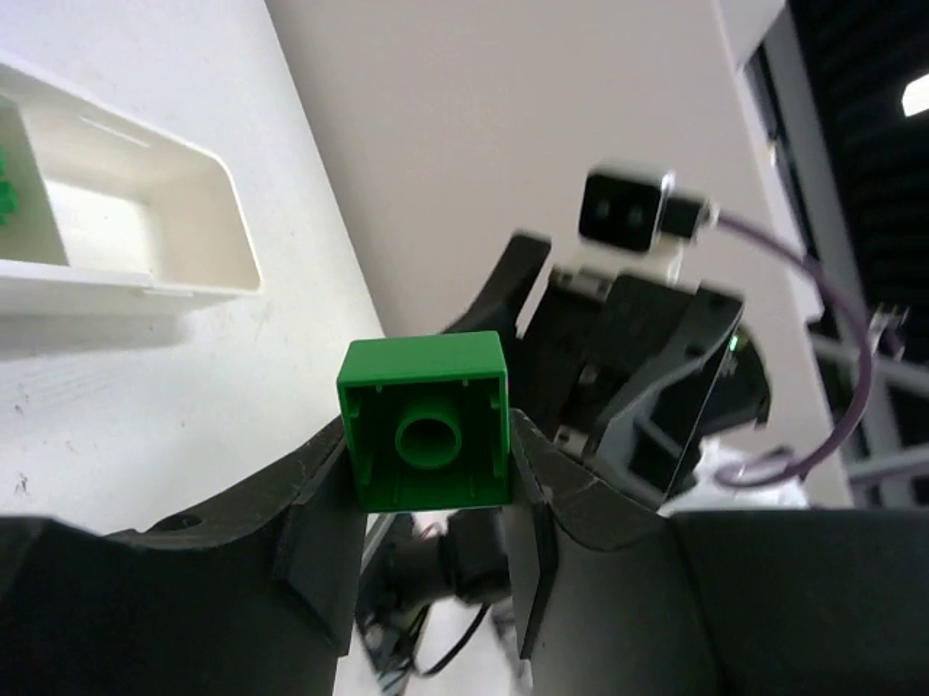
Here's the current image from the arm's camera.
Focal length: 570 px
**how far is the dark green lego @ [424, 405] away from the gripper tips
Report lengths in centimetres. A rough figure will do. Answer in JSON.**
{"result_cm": 4}

